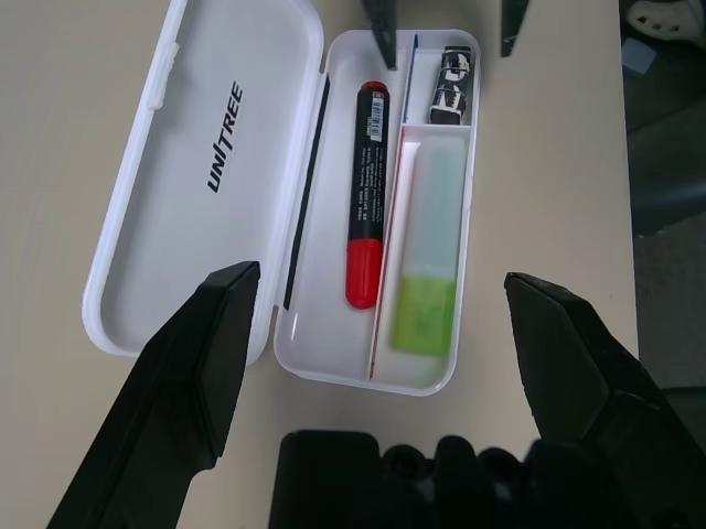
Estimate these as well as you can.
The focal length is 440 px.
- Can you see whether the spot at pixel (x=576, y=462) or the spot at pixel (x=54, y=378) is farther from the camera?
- the spot at pixel (x=54, y=378)
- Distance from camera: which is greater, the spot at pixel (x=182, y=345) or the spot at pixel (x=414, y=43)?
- the spot at pixel (x=414, y=43)
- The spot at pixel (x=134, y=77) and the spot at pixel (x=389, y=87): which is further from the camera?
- the spot at pixel (x=134, y=77)
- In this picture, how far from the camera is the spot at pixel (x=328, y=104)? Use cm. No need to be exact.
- 25 cm
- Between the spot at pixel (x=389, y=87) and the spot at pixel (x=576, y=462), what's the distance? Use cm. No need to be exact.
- 23 cm
